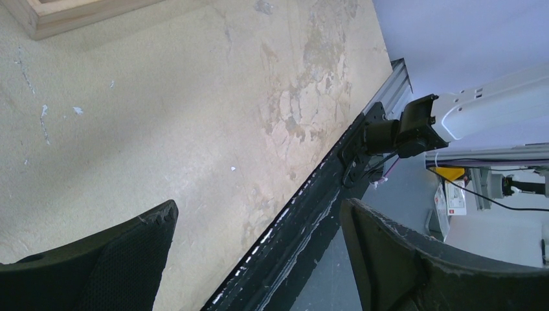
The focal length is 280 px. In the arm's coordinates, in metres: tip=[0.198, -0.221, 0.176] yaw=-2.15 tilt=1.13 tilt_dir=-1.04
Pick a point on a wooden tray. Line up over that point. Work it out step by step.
Wooden tray: pixel (48, 17)
Spot straight below the gripper: (151, 197)
Gap right in the picture ≈ -0.090 m
Gap up in the picture ≈ 0.121 m
Picture right, in the arm's axes = (cos(yaw), sin(yaw)) = (cos(-2.15), sin(-2.15)) = (-0.547, -0.837)
Picture up, in the arm's axes = (-sin(yaw), cos(yaw)) = (0.837, -0.547)
Move = gap right × picture right + gap up × picture up = -0.090 × (-0.547, -0.837) + 0.121 × (0.837, -0.547) = (0.151, 0.009) m
New position = tip + move = (0.198, -0.221) + (0.151, 0.009) = (0.349, -0.212) m
Distance to move = √(0.151² + 0.009²) = 0.151 m
Lined up before the move (within 0.02 m)? 0.151 ≥ 0.02, so no
